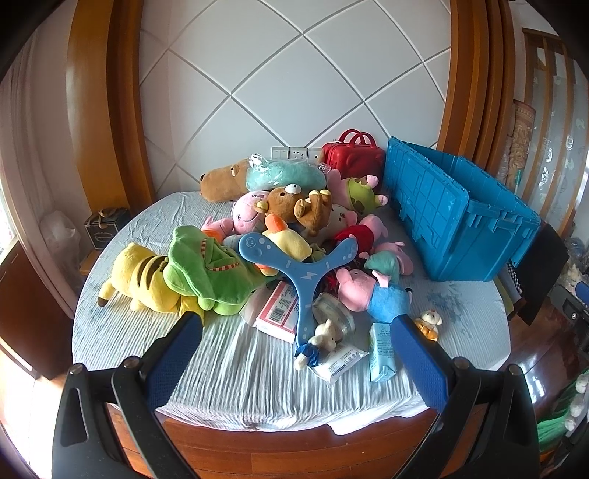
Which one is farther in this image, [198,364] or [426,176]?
[426,176]

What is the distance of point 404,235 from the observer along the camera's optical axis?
77.0 cm

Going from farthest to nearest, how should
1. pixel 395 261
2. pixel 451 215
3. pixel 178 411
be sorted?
pixel 395 261
pixel 451 215
pixel 178 411

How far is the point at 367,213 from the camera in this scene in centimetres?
71.8

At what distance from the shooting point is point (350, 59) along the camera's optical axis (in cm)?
72.8

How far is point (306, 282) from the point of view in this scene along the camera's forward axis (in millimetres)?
448

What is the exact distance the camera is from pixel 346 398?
358 millimetres

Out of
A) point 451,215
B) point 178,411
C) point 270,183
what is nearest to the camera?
point 178,411

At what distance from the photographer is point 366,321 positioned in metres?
0.496

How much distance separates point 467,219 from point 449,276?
0.225 metres

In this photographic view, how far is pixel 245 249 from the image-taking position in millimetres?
391

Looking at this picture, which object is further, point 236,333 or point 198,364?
point 236,333

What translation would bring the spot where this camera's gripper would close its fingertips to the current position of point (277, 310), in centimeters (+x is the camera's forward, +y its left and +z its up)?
(32.7, 3.3, -9.2)

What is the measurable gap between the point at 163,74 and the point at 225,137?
497mm

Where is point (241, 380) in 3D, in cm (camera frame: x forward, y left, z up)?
(38.5, 10.2, -25.7)

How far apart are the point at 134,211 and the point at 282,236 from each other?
103.2 cm

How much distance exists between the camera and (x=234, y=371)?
15.66 inches

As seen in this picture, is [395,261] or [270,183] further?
[270,183]

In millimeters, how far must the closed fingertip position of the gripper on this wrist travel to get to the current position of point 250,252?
276

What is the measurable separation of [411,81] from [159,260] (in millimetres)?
1245

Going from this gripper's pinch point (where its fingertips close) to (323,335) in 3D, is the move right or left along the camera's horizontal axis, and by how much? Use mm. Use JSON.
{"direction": "right", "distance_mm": 58}

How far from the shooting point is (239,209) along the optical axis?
0.667m

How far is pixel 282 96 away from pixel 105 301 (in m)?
1.043

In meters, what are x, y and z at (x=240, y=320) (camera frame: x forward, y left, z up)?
(0.497, 0.124, -0.165)

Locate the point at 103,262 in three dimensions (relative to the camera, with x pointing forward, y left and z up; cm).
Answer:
(62.3, 71.0, -4.9)

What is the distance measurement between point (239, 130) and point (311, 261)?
31.73 inches

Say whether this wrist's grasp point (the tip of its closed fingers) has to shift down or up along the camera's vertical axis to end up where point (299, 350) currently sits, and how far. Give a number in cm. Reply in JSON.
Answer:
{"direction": "down", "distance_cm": 15.2}
